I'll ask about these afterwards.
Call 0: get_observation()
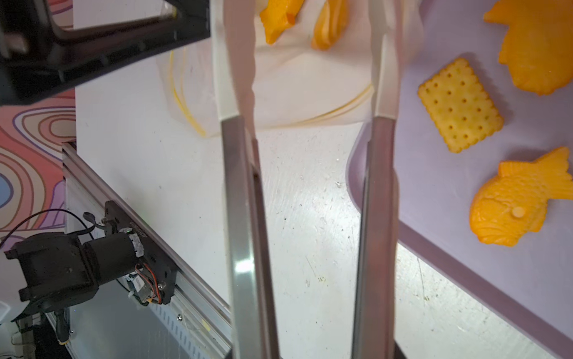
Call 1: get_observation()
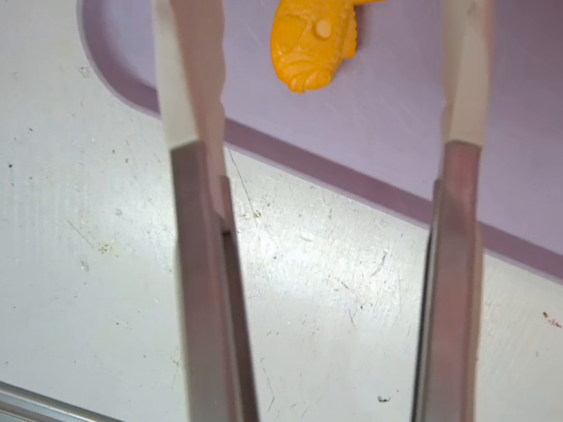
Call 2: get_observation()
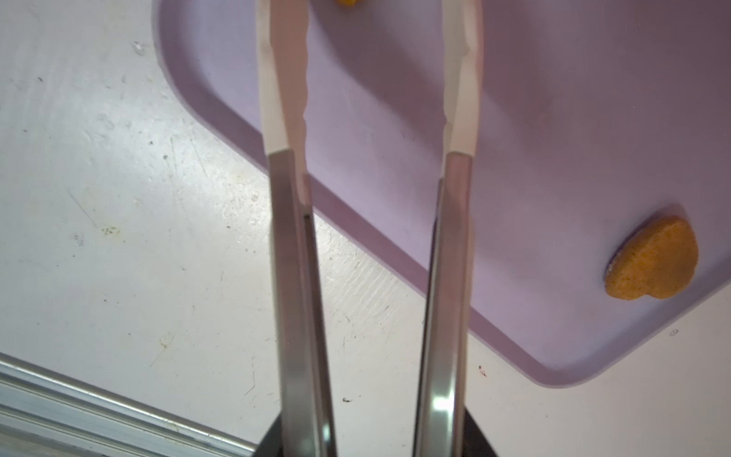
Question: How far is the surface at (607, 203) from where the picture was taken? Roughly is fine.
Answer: 172 millimeters

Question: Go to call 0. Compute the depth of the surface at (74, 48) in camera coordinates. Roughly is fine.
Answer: 121 millimeters

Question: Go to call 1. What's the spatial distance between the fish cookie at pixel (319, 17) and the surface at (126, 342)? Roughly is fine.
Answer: 211 millimeters

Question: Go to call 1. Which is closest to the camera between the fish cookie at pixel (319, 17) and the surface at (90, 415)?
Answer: the fish cookie at pixel (319, 17)

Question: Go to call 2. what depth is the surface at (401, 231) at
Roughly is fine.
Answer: 174 millimeters

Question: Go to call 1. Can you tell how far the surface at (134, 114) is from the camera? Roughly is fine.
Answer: 238 millimeters

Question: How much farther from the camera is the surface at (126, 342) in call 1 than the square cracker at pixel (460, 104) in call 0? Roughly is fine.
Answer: 115 millimeters

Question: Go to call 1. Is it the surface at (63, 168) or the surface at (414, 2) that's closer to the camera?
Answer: the surface at (414, 2)

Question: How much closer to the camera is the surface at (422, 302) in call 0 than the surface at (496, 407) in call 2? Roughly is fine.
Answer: 35 millimeters

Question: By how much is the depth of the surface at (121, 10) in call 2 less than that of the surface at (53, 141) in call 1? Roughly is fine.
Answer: 124 millimeters

